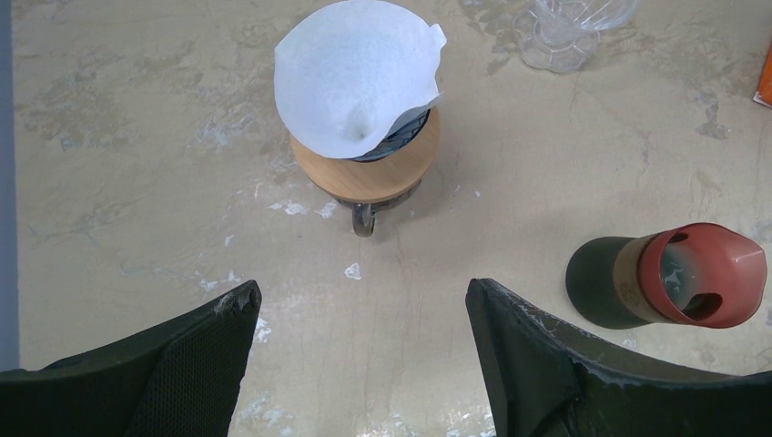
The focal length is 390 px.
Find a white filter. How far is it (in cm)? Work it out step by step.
Pixel: (358, 55)
Edge pixels: (284, 123), (425, 22)
Apparent span = √((425 - 284)² + (123 - 22)²) = 173 px
Real span ≈ 11.0 cm
Distance = focal length · real span / apparent span = 390 · 11.0 / 173 = 24.8 cm
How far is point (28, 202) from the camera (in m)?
0.411
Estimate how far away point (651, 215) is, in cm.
40.4
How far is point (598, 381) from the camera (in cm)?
7.2
